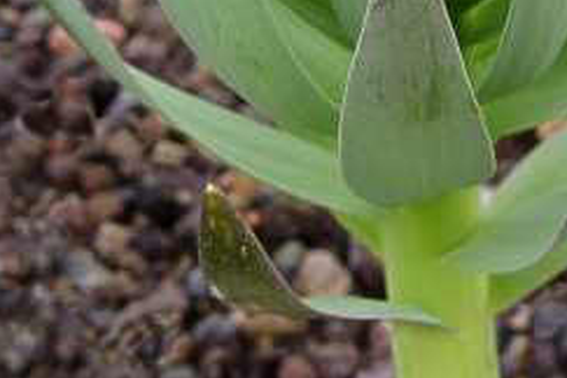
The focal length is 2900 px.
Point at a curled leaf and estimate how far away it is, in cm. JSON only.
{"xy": [267, 283], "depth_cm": 36.3}
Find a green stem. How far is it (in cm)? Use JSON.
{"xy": [446, 372], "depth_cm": 41.7}
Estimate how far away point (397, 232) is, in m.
0.41
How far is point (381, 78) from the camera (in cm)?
35.6
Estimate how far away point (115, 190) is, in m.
0.54
